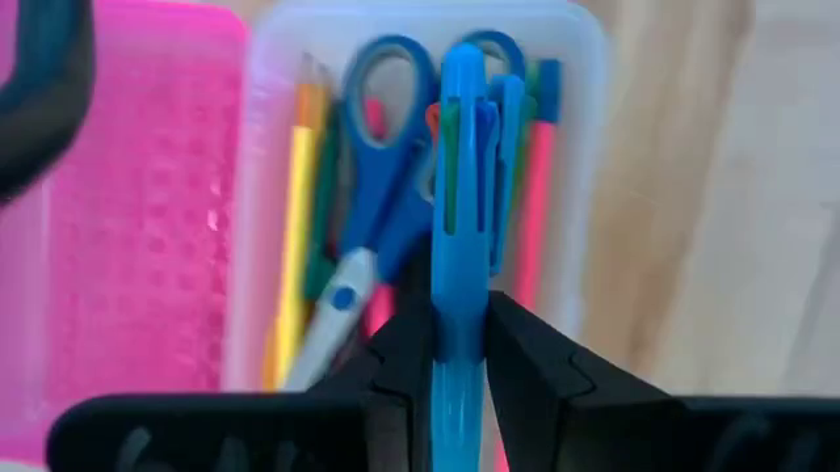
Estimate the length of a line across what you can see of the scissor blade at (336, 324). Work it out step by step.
True size ≈ 1.6 cm
Edges: (315, 314), (349, 331)
Apparent size = √((349 - 315)² + (331 - 314)²) = 38 px
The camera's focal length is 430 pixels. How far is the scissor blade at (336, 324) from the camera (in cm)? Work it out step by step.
Depth = focal length · true size / apparent size = 430 · 1.6 / 38 = 18.1 cm
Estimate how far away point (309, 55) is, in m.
0.18
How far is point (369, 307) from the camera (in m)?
0.18
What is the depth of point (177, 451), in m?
0.04
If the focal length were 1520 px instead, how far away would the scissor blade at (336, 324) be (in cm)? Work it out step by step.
Depth = focal length · true size / apparent size = 1520 · 1.6 / 38 = 64.0 cm
